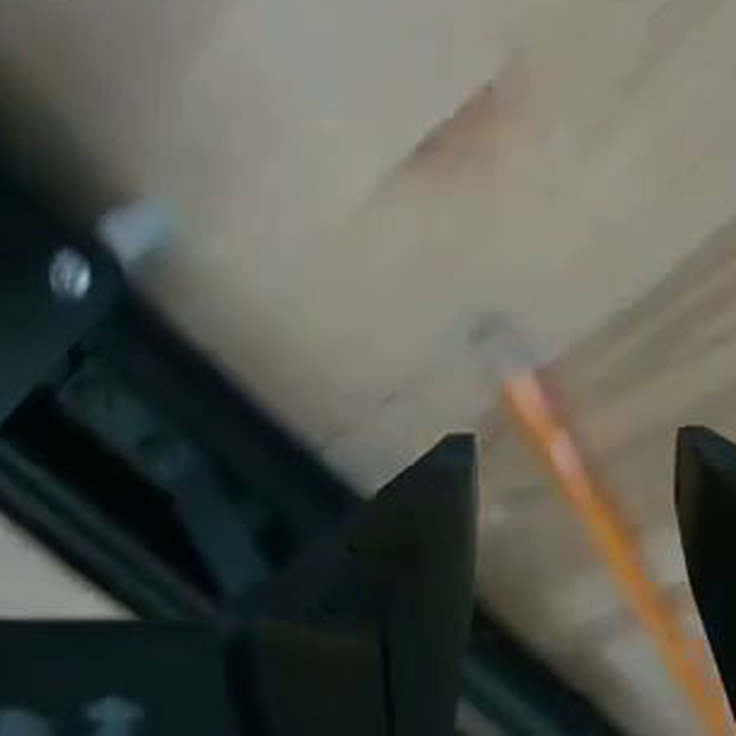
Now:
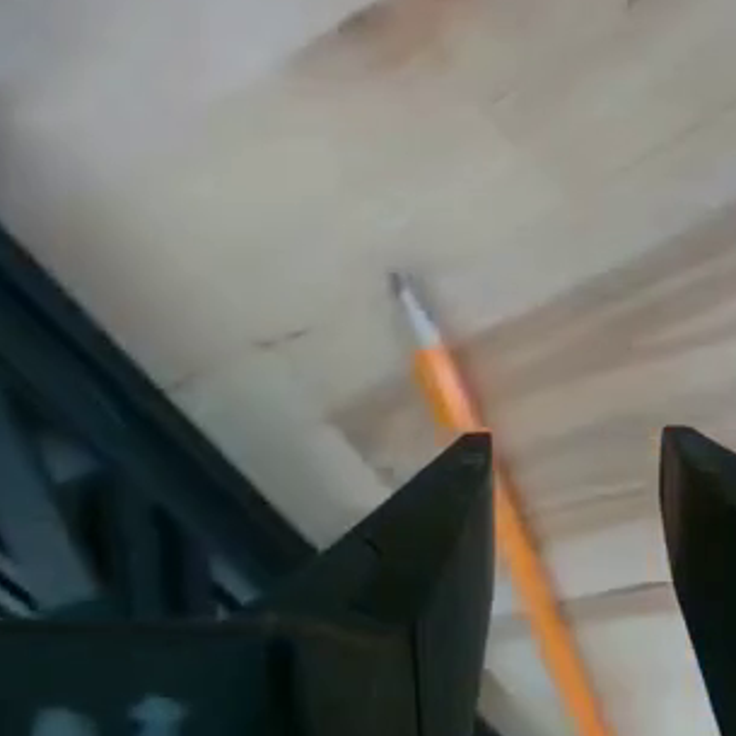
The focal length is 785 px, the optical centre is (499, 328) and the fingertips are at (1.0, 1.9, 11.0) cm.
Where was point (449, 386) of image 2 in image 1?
[532, 412]
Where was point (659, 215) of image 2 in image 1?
[677, 240]
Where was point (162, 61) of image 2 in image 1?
[296, 197]
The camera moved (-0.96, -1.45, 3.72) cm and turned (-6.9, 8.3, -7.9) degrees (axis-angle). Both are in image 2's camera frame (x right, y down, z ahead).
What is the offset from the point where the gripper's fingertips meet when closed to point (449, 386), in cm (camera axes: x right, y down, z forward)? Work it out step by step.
In image 1: (532, 412)
Lens distortion: small
With the camera's turn undone = (532, 412) rotated by (6.9, -8.3, 7.9) degrees = (413, 313)
Parallax in y = 313 − 386 = -73 px
Pixels from centre = 313 − 328 = -15 px
Depth = (focal length × move down − pixels from centre × move ahead) / parallax = (785 × (-1.45) − (-15) × 3.72) / (-73) = (-1138.25 − (-55.8)) / (-73) = -1082.45 / (-73) = 14.8 cm
Right of the camera = (x − centre x) × depth / focal length = (449 − 499) × 14.8 / 785 = -0.9 cm
Down from the camera = (y − centre y) × depth / focal length = (386 − 328) × 14.8 / 785 = 1.1 cm
From the fingertips = (right, down, depth) − fingertips = (-0.9, 1.1, 14.8) − (1.0, 1.9, 11.0) = (-1.9, -0.8, 3.8) cm
Between the fingers? no
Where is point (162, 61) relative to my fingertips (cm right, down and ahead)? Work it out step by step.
In image 1: (296, 197)
Lens distortion: small, but the parallax is too slight for a reliable depth
Depth by eye ≈ 11.4 cm
Right of the camera = (x − centre x) × depth / focal length = (162 − 499) × 11.4 / 785 = -4.9 cm
Down from the camera = (y − centre y) × depth / focal length = (61 − 328) × 11.4 / 785 = -3.9 cm
From the fingertips = (right, down, depth) − fingertips = (-4.9, -3.9, 11.4) − (1.0, 1.9, 11.0) = (-5.9, -5.8, 0.4) cm
Between the fingers? no
